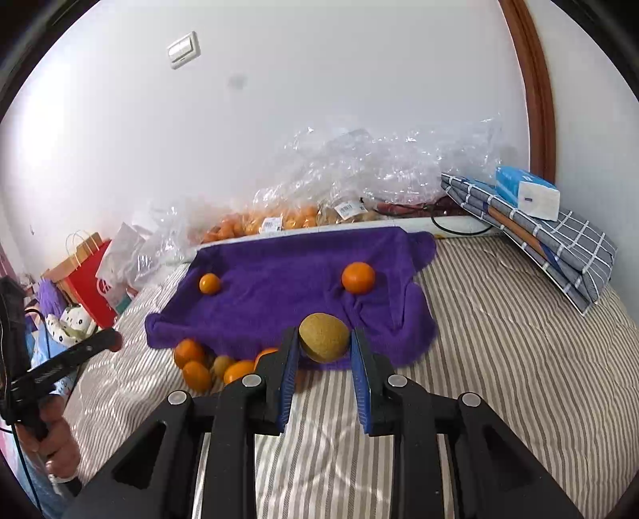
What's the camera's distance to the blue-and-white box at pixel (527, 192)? 27.2 cm.
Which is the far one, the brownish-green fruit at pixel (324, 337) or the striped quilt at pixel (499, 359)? The striped quilt.
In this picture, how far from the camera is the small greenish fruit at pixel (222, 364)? 22.4 cm.
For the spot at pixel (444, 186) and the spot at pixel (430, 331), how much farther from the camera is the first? 14.4 cm.
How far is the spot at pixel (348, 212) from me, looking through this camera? 42.3 cm.
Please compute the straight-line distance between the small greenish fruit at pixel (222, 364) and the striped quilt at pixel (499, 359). 27.3 cm.
